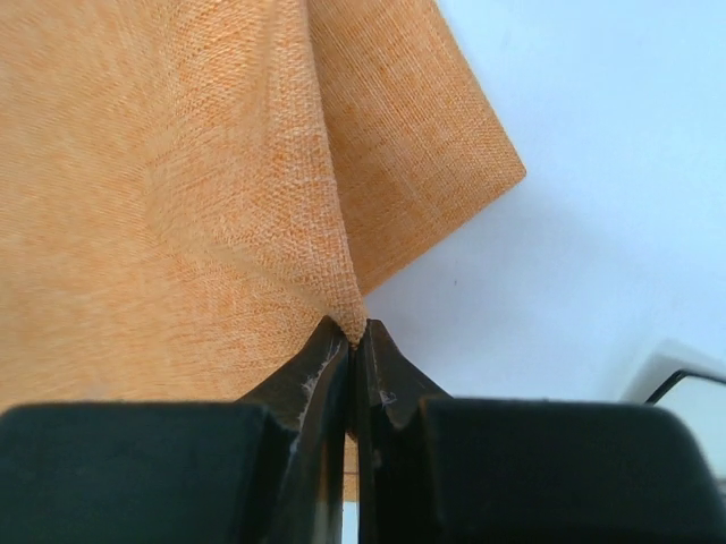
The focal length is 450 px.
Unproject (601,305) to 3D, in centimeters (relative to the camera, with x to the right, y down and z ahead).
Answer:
(14.4, 1.9, 27.1)

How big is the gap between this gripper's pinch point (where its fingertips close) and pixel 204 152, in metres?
0.096

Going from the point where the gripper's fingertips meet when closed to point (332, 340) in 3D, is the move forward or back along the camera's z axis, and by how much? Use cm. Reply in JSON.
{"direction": "back", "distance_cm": 3.3}

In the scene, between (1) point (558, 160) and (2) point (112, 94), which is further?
(1) point (558, 160)

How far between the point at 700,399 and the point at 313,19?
0.321m

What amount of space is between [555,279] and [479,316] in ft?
0.161

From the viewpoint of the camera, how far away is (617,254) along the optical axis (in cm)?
26.5

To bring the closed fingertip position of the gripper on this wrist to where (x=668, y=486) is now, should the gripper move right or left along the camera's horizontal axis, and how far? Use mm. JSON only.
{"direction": "right", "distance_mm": 24}

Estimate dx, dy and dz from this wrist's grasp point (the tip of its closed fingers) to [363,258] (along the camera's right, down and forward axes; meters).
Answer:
(0.004, -0.027, 0.092)

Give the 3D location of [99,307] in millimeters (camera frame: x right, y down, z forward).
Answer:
(-140, 18, 242)

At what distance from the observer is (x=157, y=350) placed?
0.789ft

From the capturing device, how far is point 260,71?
0.501 feet

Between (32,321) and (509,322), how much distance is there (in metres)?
0.264

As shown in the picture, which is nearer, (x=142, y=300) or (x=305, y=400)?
(x=305, y=400)

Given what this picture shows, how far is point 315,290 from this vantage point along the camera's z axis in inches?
5.40

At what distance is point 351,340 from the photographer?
4.95 inches

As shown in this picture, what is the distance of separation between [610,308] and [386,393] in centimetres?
23.9

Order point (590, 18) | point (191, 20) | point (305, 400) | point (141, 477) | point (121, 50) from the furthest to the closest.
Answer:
point (590, 18), point (121, 50), point (191, 20), point (305, 400), point (141, 477)

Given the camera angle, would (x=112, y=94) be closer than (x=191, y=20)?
No

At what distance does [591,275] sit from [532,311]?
0.132ft

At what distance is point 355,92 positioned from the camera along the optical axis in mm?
221

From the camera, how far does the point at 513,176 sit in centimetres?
24.0

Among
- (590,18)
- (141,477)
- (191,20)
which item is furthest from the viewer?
(590,18)

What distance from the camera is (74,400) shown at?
248 millimetres

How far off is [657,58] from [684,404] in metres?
0.210

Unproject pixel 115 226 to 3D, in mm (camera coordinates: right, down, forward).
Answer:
(-126, -25, 231)

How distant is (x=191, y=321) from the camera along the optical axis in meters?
0.227
